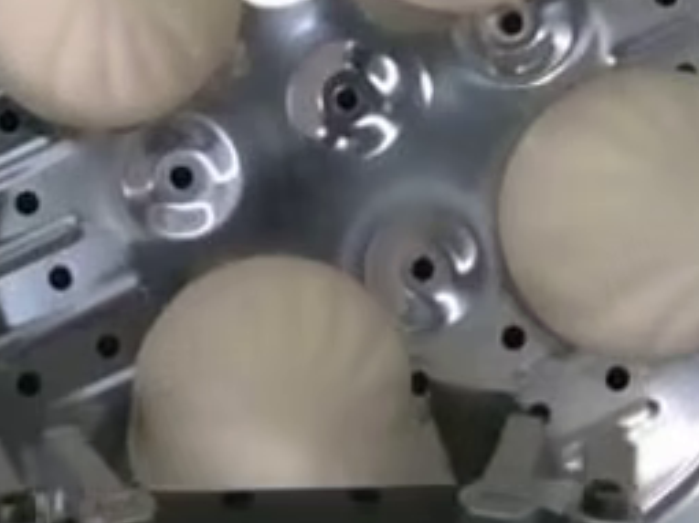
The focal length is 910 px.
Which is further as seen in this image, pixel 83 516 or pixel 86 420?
pixel 86 420

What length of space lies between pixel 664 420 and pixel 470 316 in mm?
62

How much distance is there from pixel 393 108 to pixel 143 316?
0.091 metres

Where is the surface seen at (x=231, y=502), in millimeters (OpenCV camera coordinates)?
(-21, 43, 162)

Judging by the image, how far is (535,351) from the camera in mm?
261

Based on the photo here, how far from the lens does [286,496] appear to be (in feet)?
0.534

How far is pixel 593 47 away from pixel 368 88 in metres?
0.064

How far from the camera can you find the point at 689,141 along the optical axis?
216 mm

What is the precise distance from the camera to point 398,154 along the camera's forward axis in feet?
0.834

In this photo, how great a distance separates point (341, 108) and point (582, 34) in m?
0.071

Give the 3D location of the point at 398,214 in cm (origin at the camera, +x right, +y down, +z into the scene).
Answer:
(1.3, -1.3, 25.4)

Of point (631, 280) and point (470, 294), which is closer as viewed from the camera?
point (631, 280)

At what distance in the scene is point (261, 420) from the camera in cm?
23.3

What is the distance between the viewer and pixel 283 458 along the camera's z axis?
0.765ft

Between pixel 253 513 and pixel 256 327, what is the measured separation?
8.5 cm

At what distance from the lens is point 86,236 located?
0.808 ft

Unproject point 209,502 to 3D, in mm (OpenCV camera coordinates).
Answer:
(-25, 43, 161)

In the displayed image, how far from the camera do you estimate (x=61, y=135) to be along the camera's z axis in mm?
245

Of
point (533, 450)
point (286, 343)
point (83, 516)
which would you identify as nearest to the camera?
point (83, 516)

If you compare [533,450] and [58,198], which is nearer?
[533,450]

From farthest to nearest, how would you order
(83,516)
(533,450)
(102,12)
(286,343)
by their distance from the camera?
(286,343), (102,12), (533,450), (83,516)

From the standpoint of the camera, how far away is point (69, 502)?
150 mm

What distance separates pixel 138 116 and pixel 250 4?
0.171 feet
